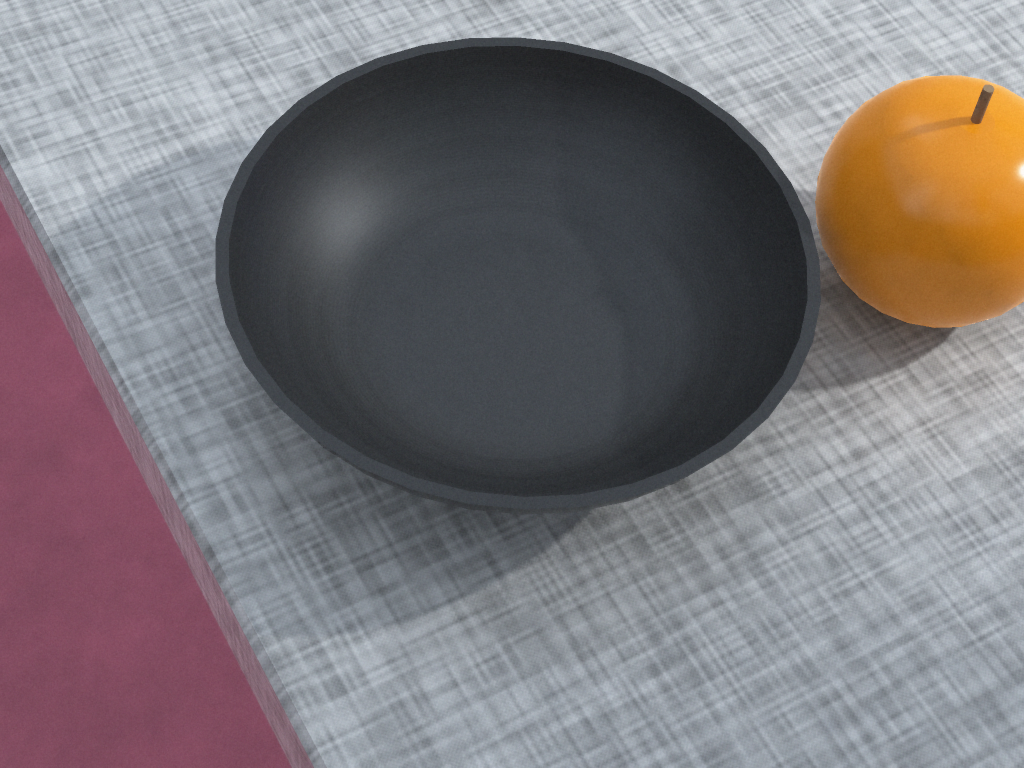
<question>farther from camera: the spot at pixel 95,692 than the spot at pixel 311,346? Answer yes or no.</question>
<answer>yes</answer>
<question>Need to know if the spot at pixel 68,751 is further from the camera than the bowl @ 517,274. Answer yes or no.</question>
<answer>yes</answer>
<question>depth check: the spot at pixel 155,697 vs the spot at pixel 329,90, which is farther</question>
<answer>The spot at pixel 155,697 is more distant.</answer>
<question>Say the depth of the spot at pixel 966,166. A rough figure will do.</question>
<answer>Roughly 40 centimetres.</answer>
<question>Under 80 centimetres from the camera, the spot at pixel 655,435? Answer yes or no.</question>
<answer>yes</answer>
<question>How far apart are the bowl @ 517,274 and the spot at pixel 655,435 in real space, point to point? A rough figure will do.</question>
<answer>Somewhere around 6 centimetres.</answer>
